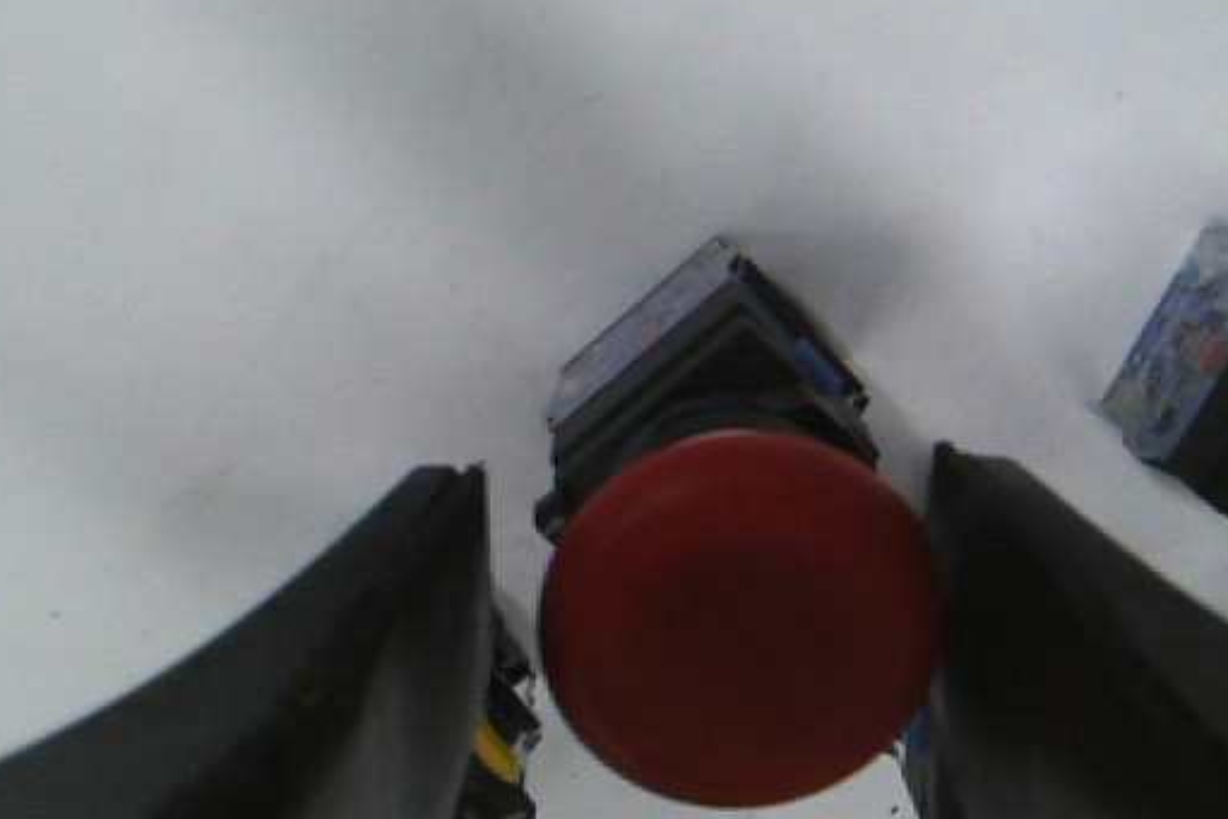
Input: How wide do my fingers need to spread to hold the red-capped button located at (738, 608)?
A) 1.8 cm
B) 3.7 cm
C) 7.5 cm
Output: B
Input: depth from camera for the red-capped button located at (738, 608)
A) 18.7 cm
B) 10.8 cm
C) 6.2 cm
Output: B
